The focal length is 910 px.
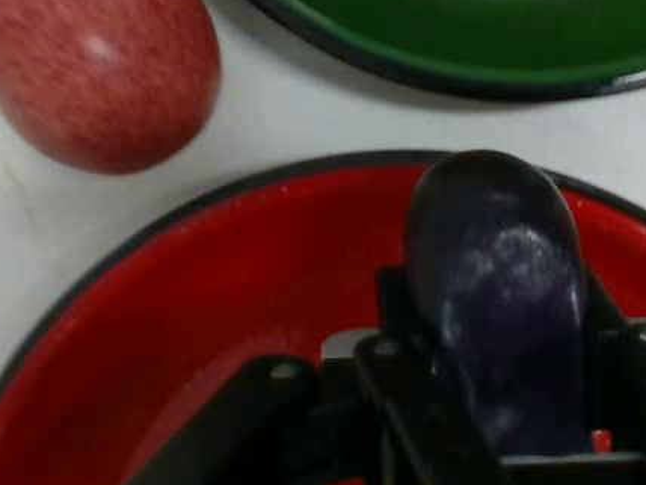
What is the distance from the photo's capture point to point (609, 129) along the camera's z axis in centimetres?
24.5

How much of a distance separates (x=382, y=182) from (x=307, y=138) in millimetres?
37

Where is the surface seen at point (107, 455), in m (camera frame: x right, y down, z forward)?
(-0.057, 0.056, 0.247)

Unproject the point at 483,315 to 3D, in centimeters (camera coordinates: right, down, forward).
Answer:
(2.8, 1.3, 15.8)

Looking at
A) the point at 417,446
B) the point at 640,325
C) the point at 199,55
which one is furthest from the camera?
the point at 199,55

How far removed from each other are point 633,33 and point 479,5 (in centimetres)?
3.9

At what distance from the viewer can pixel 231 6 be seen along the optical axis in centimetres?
25.0

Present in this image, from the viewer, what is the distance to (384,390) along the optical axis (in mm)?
131

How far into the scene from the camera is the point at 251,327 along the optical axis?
245mm

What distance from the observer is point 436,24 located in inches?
9.00

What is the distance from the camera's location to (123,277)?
22.5 centimetres

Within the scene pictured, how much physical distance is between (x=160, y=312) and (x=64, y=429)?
3.8 cm

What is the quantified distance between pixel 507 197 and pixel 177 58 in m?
0.090

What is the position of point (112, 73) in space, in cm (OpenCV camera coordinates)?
(-4.7, -3.8, 20.5)

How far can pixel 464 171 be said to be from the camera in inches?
6.67

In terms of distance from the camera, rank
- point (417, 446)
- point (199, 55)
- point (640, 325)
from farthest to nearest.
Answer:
point (199, 55), point (640, 325), point (417, 446)

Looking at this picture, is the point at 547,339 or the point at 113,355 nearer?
the point at 547,339

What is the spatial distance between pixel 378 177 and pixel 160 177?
0.067m

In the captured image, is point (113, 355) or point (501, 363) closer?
point (501, 363)

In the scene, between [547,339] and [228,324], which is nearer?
[547,339]

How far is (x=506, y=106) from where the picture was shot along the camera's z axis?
24.6 centimetres

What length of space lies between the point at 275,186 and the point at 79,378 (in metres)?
0.069

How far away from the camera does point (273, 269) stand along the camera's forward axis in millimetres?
238
